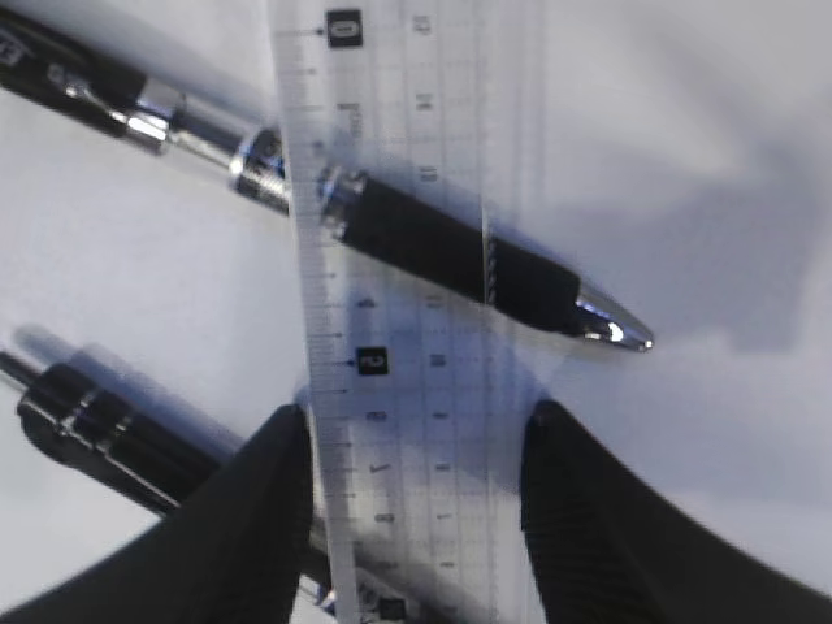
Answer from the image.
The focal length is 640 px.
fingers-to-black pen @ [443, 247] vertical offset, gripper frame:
Up: 3.8 cm.
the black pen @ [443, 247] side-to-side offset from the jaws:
Right: 0.5 cm.
